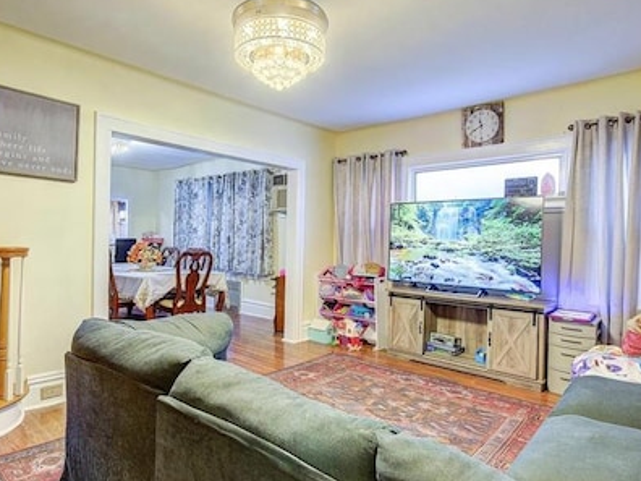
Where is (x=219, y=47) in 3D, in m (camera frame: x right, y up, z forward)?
(-0.70, 1.32, 2.89)

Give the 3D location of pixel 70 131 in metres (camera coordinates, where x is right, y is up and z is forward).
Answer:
(-1.76, 0.76, 2.88)

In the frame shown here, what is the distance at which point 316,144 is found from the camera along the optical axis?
16.5 feet

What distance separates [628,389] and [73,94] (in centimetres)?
371

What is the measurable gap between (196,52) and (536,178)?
311 cm

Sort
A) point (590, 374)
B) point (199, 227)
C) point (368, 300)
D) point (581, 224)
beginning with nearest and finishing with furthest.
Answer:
point (590, 374)
point (581, 224)
point (368, 300)
point (199, 227)

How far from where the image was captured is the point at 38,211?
2760 mm

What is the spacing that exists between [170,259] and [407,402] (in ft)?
15.7

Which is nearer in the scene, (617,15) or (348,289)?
(617,15)

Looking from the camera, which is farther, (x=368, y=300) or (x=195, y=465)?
(x=368, y=300)

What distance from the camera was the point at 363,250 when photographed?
16.1 ft

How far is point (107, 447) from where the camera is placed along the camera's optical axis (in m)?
1.51

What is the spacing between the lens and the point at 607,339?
3478 millimetres

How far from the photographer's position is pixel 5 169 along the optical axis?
2.59 metres

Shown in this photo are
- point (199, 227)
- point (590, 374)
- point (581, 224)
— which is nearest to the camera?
point (590, 374)

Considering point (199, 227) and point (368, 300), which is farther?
point (199, 227)

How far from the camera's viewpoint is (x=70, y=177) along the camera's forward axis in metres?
2.90

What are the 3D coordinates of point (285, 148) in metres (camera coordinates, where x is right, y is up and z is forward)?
(-0.39, 0.99, 4.61)

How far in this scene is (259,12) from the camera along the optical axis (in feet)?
6.34

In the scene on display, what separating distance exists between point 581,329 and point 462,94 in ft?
7.12

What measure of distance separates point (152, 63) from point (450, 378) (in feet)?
11.5

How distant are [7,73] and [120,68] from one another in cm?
78

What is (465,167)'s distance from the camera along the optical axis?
14.6 feet
